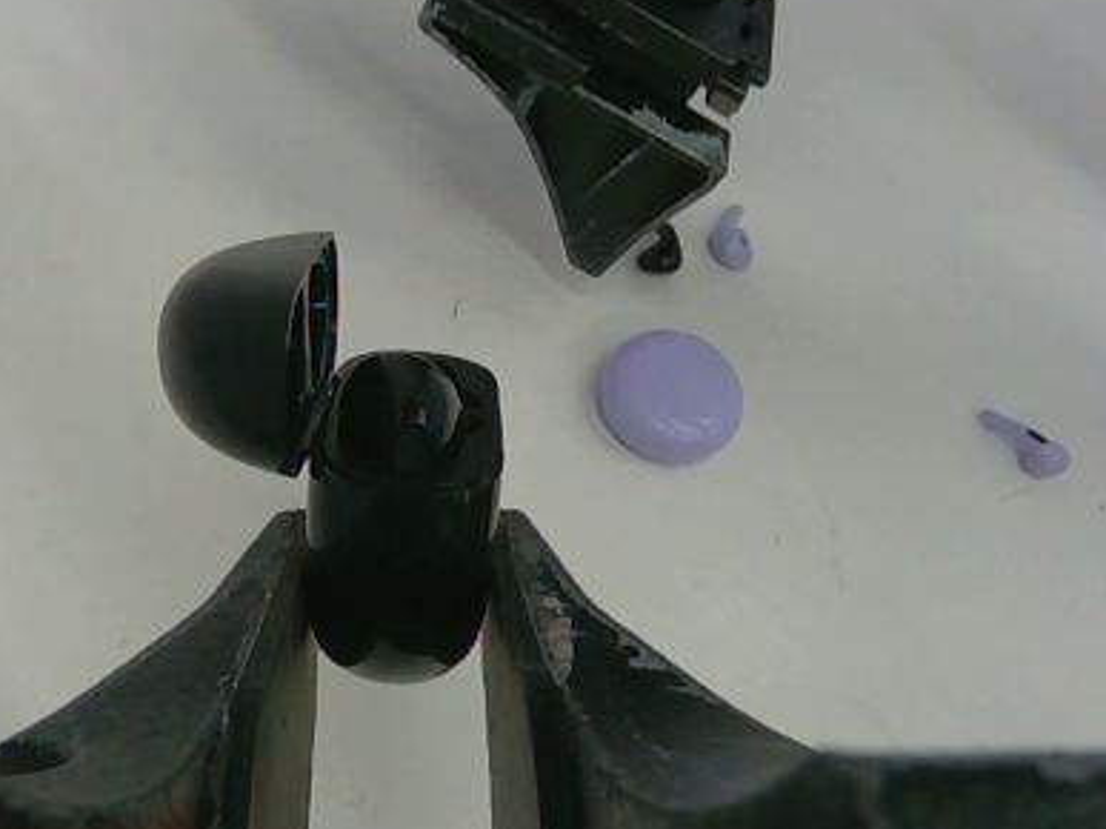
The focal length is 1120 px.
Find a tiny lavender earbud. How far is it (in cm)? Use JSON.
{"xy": [1044, 461], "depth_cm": 39.7}
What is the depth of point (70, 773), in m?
0.070
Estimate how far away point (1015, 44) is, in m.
0.541
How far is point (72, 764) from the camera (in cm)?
7.1
